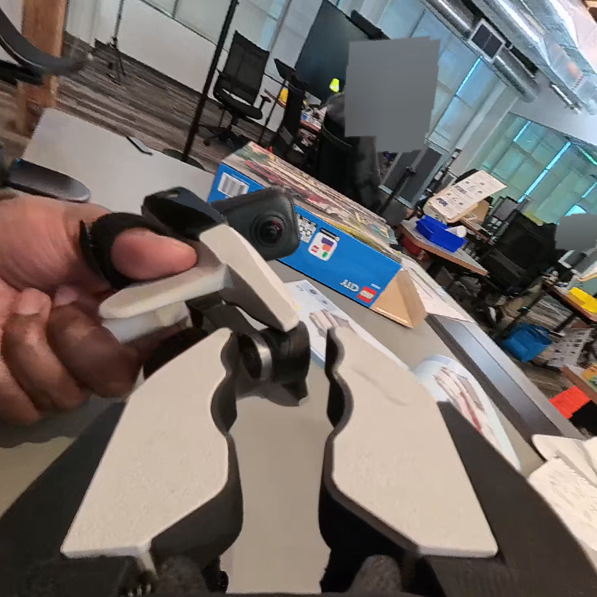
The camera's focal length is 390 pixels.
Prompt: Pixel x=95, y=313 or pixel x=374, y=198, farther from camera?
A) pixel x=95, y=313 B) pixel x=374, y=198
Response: B) pixel x=374, y=198

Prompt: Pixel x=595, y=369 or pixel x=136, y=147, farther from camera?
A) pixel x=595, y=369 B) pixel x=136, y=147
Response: A) pixel x=595, y=369

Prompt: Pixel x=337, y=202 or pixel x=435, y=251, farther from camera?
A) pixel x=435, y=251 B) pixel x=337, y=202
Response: A) pixel x=435, y=251

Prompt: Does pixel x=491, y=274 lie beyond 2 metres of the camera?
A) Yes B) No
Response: A) Yes

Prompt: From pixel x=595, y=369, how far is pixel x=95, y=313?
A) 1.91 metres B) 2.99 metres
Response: A) 1.91 metres

